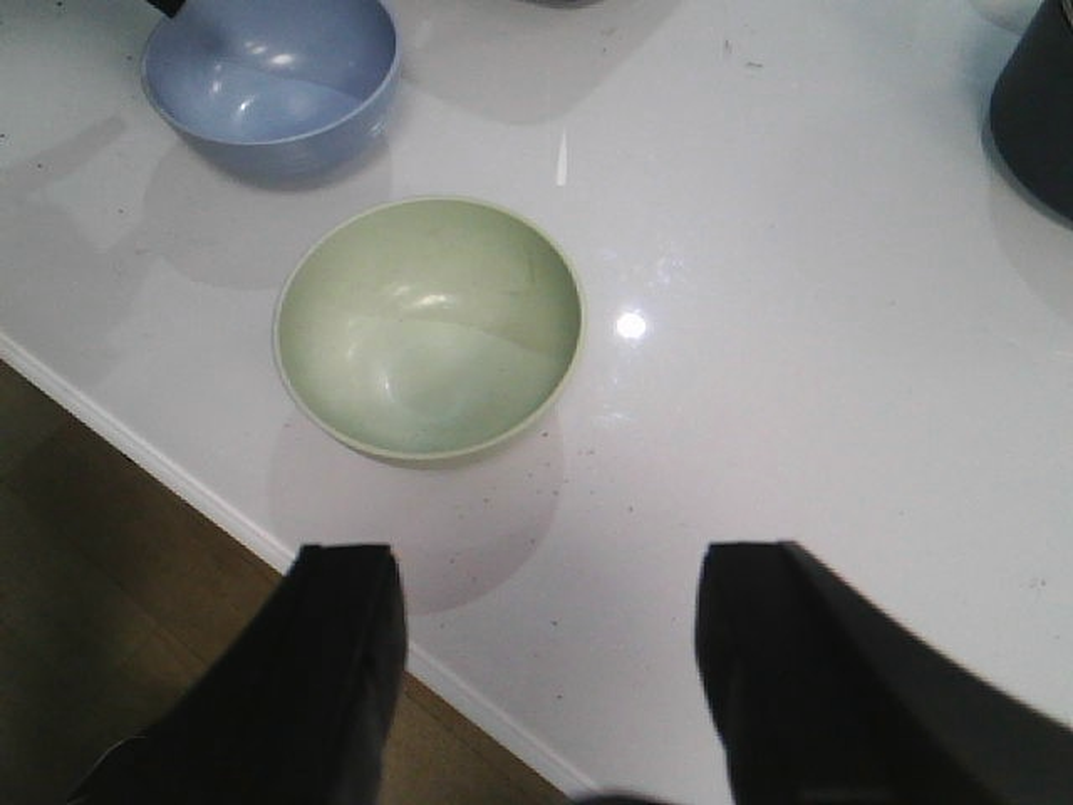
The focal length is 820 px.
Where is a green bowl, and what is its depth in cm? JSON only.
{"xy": [430, 317], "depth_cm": 39.9}
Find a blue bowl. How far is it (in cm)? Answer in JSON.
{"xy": [277, 88], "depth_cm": 49.7}
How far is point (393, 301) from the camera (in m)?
0.397
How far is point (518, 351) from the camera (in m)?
0.388
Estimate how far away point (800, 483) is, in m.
0.380
